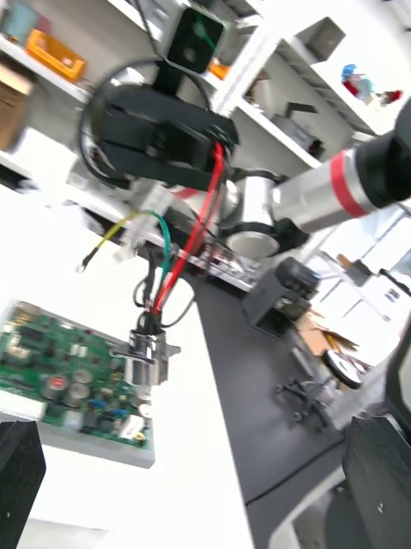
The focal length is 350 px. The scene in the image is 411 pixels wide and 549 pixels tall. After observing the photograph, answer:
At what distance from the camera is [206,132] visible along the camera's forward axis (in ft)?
0.939

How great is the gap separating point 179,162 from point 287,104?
2.959 meters

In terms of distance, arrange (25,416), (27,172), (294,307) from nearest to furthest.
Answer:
(25,416)
(27,172)
(294,307)

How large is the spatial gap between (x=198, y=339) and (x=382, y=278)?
2701mm

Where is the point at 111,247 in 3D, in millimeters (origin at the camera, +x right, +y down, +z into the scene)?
(-279, -81, 1018)

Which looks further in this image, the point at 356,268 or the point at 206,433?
the point at 356,268

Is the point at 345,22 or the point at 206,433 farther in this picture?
the point at 345,22

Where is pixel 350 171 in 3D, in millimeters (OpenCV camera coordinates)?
(185, -131, 439)

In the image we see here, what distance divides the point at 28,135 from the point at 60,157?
240mm

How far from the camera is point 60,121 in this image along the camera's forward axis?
2513 mm

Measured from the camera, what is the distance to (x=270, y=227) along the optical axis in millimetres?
509

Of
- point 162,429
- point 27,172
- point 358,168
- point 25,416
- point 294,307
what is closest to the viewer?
point 25,416

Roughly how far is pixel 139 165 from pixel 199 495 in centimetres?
50.7

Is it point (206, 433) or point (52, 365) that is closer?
point (52, 365)

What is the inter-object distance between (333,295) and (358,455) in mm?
3432

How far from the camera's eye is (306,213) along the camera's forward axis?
494mm

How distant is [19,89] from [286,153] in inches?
83.48

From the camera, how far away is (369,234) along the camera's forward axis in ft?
11.158

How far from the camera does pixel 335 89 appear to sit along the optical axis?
260.5cm

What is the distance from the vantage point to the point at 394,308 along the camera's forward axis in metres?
2.969

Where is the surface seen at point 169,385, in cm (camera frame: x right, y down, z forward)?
(-7.4, 22.4, 69.4)

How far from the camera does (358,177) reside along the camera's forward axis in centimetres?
43.3

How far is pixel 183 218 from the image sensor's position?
3.049 meters
